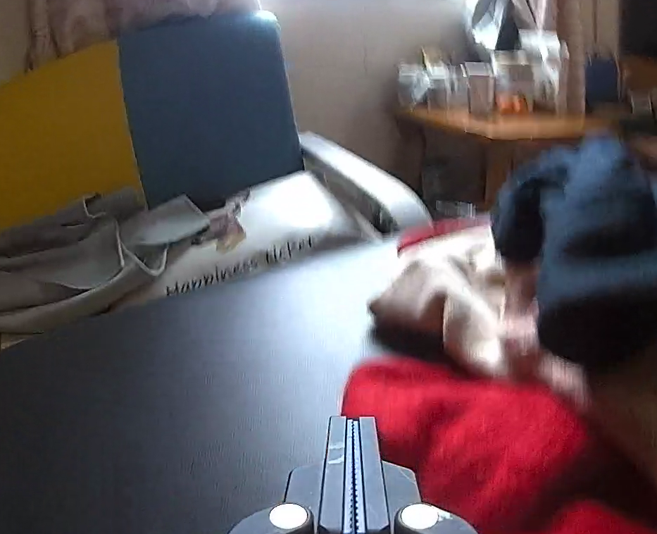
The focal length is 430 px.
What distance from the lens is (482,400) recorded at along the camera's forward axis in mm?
241

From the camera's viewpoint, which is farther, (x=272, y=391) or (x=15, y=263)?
(x=15, y=263)

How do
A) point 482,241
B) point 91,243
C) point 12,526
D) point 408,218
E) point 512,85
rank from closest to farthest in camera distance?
point 12,526 → point 482,241 → point 408,218 → point 91,243 → point 512,85

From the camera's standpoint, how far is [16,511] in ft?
0.72

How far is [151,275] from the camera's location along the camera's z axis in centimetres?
65.2

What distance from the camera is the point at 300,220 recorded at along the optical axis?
763 mm

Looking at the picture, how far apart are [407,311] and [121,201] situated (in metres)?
0.68

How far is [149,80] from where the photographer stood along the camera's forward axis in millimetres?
765

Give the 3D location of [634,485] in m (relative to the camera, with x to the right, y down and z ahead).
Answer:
(0.161, 0.111, 0.160)

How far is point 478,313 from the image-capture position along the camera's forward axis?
12.03 inches

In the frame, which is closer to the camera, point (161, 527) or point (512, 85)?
point (161, 527)

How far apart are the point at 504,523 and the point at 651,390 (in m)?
0.10

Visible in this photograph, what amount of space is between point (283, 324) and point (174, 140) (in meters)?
0.60

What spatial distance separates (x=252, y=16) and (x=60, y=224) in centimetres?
59.0

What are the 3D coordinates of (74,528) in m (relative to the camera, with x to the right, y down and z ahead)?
(-0.176, 0.171, 0.213)

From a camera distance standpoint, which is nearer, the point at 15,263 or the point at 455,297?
the point at 455,297

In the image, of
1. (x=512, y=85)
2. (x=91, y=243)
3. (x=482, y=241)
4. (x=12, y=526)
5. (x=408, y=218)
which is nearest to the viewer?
(x=12, y=526)

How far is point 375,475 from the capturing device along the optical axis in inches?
3.37

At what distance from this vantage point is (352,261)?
0.48 m

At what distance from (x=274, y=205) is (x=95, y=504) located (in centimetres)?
63.2

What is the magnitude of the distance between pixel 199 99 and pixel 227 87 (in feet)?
0.21

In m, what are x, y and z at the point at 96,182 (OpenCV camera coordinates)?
(-0.485, -0.186, 0.793)

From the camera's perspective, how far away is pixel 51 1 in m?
0.66
